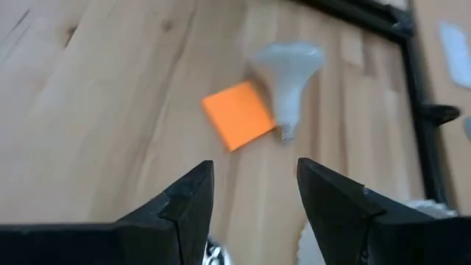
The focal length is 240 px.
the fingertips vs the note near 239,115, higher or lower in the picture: Lower.
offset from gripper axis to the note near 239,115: 0.6 centimeters to the left; 3.4 centimeters down.
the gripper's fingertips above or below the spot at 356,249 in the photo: Above.
